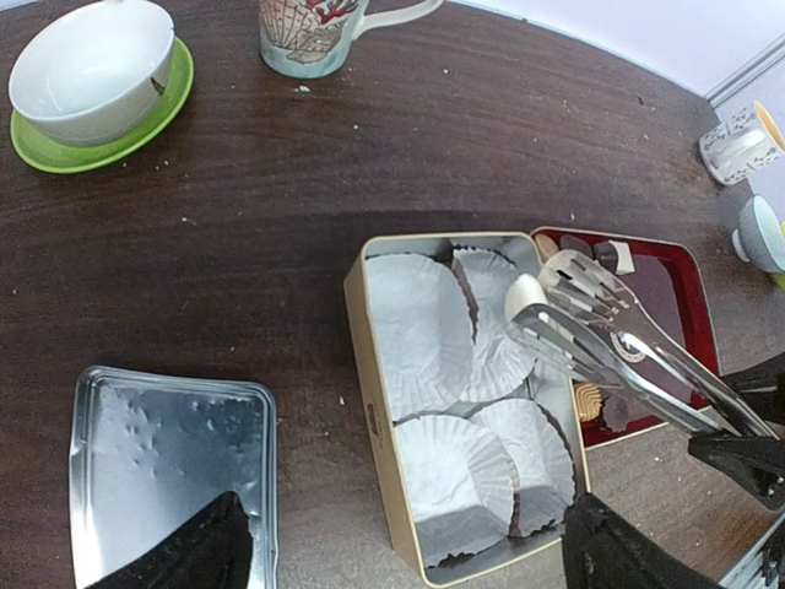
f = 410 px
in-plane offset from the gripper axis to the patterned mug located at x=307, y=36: left 7.3 cm and up 16.2 cm
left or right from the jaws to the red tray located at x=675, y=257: right
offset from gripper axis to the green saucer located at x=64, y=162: left 23.1 cm and up 9.3 cm
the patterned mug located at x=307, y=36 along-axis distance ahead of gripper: 24.1 cm
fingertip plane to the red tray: 29.6 cm
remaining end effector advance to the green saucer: 15.8 cm
